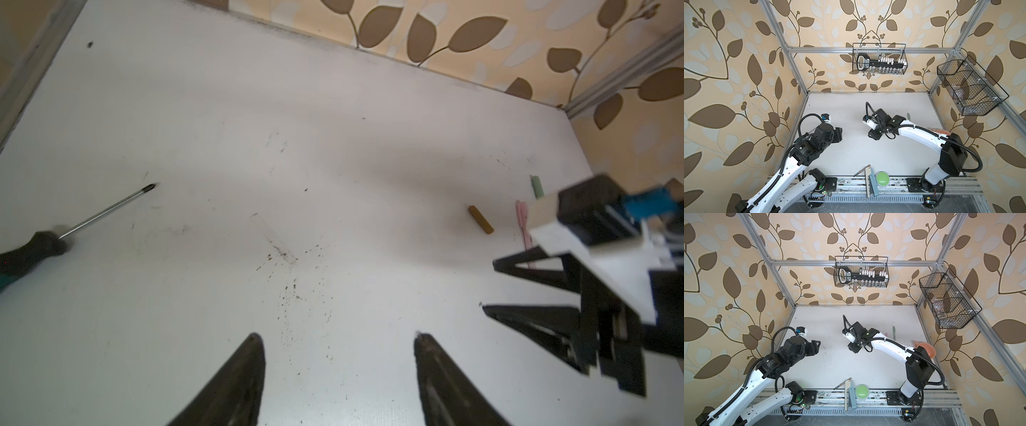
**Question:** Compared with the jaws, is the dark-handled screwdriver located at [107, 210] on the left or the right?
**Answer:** Left.

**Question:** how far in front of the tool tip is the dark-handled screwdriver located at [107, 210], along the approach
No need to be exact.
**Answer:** 196 millimetres.

